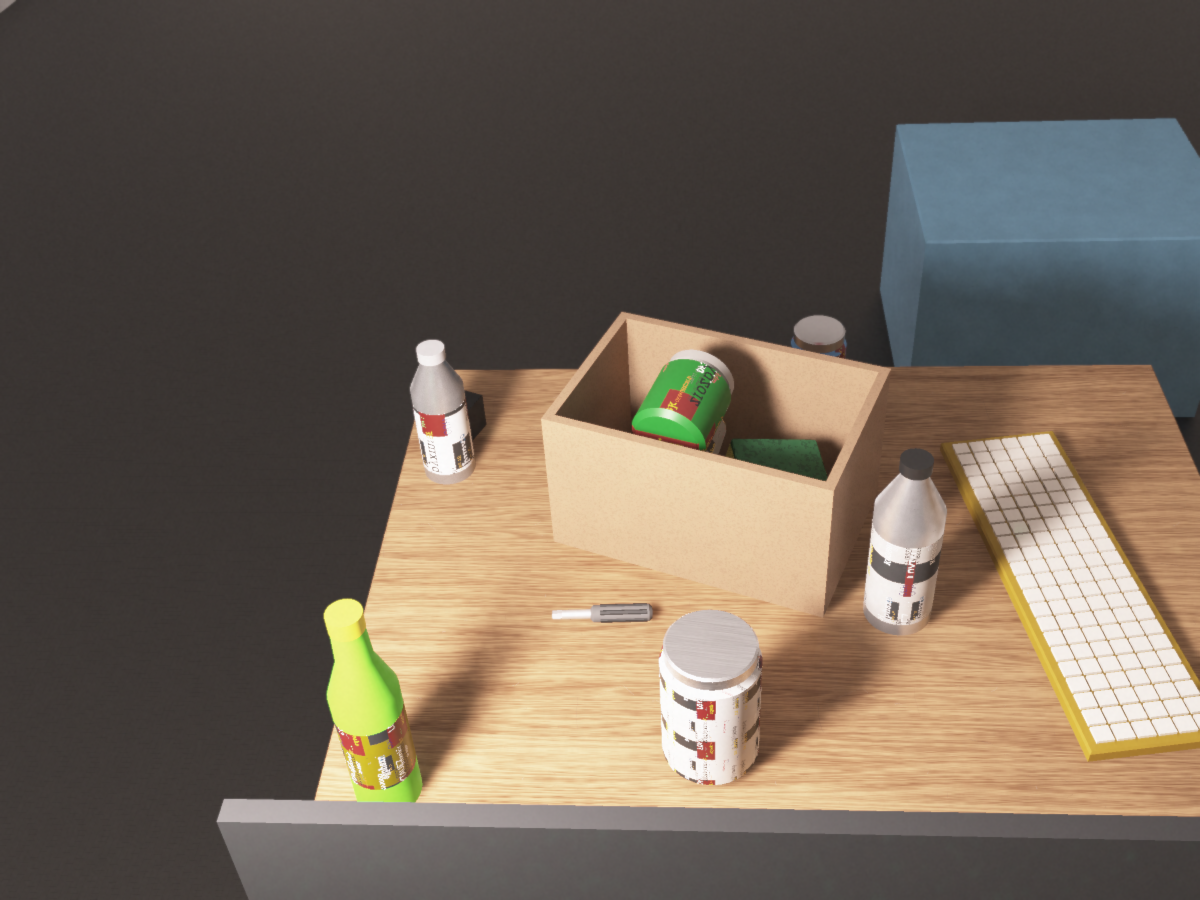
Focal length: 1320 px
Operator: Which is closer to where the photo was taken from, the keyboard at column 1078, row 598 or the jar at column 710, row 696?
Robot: jar
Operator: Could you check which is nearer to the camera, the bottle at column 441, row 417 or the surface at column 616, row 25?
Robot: bottle at column 441, row 417
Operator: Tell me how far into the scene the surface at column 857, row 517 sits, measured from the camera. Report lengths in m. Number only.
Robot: 1.37
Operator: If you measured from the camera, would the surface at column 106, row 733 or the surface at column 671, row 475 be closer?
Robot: surface at column 671, row 475
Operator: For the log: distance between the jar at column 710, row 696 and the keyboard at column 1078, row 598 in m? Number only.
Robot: 0.44
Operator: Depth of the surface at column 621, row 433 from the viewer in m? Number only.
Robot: 1.28
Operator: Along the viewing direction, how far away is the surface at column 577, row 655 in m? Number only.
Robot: 1.29
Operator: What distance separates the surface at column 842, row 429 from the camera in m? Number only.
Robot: 1.40
